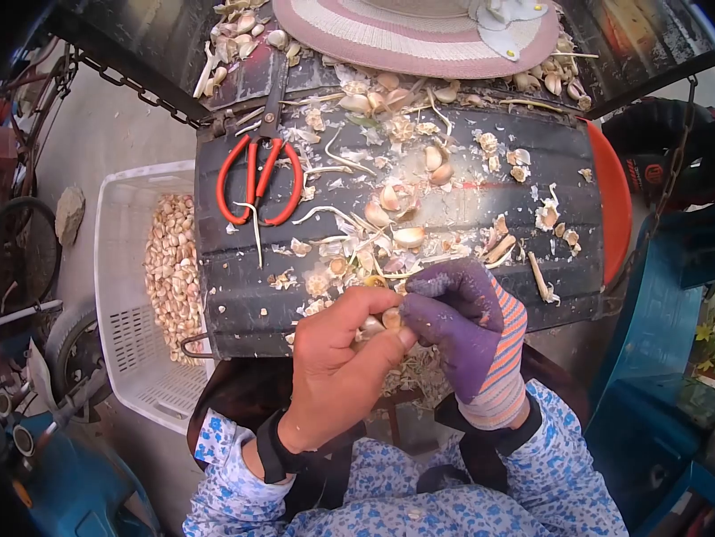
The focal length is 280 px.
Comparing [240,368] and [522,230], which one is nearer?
[522,230]

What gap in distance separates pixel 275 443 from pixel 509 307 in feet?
0.632

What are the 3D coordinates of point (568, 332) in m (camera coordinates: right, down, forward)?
(0.695, 0.209, 0.693)

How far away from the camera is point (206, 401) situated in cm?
27.6

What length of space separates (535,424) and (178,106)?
486 mm

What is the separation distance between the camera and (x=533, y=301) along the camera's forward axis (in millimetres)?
277

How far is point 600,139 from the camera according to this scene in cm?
50.3

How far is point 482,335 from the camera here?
151 millimetres

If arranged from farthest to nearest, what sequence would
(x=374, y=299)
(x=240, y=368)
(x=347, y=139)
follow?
(x=240, y=368) > (x=347, y=139) > (x=374, y=299)

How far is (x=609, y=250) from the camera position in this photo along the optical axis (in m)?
0.577

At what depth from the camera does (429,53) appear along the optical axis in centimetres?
22.1

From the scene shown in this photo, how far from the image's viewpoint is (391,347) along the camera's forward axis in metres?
0.173

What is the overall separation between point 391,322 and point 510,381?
0.093 m

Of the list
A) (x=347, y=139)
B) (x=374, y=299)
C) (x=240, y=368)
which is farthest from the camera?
(x=240, y=368)

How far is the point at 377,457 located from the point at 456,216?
37.7 cm

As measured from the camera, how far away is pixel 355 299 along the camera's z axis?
0.566 feet

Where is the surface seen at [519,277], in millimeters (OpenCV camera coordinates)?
(184, 10, 274)

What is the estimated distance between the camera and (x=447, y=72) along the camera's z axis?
21.8 cm

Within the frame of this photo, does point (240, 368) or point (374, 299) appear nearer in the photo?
point (374, 299)

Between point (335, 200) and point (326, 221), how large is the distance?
0.077ft

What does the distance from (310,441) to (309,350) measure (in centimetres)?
7.4

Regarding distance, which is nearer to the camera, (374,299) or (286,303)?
(374,299)

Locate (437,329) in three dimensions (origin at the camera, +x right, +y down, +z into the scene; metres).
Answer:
(0.050, 0.039, 0.165)
